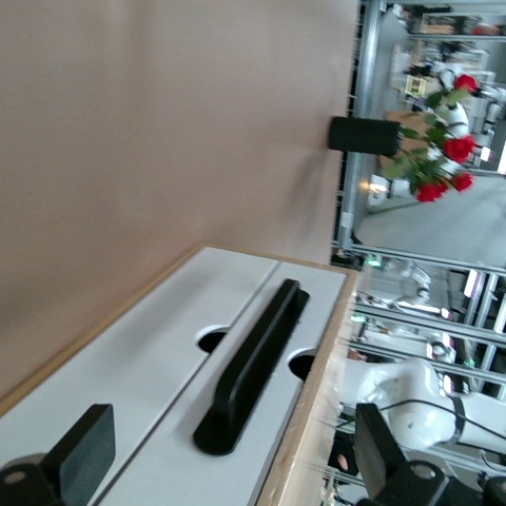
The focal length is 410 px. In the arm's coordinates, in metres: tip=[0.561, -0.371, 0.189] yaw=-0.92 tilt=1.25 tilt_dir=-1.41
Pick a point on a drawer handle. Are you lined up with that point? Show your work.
Drawer handle: at (245, 376)
Spot straight below the gripper: left of the picture
Error right in the picture ≈ 0.083 m
Error up in the picture ≈ -0.079 m
Picture right, in the arm's axes = (cos(yaw), sin(yaw)) = (cos(-0.92), sin(-0.92)) = (0.606, -0.796)
Picture up, in the arm's axes = (-sin(yaw), cos(yaw)) = (0.796, 0.606)
Move = error right × picture right + error up × picture up = 0.083 × (0.606, -0.796) + (-0.079) × (0.796, 0.606) = (-0.013, -0.114) m
Goal = tip + move = (0.561, -0.371) + (-0.013, -0.114) = (0.548, -0.485) m
Length of the move = √((-0.013)² + (-0.114)²) = 0.115 m
Lined up (within 0.02 m)? 0.115 ≥ 0.02, so no
